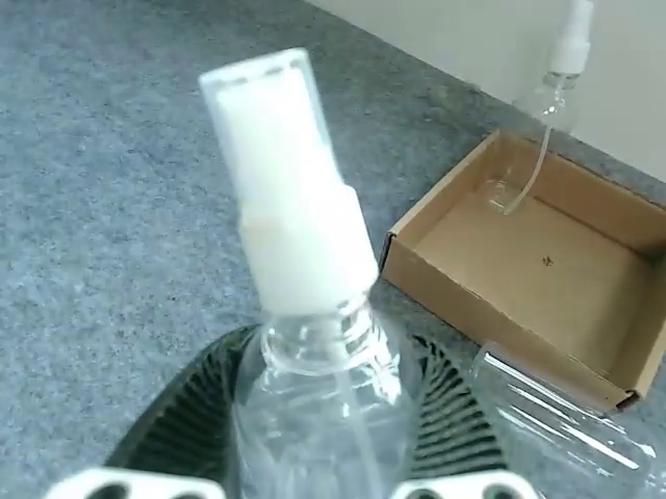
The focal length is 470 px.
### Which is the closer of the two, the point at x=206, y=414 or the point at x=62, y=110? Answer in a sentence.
Comparing how far the point at x=206, y=414 and the point at x=62, y=110 are from the camera, the nearer is the point at x=206, y=414.

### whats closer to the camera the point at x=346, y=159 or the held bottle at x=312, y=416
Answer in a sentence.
Measured from the camera, the closer of the point at x=346, y=159 and the held bottle at x=312, y=416 is the held bottle at x=312, y=416.

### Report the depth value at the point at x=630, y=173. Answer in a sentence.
The distance between the camera and the point at x=630, y=173 comes out to 41.6cm.

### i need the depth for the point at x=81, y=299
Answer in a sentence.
The camera is separated from the point at x=81, y=299 by 27.4cm.

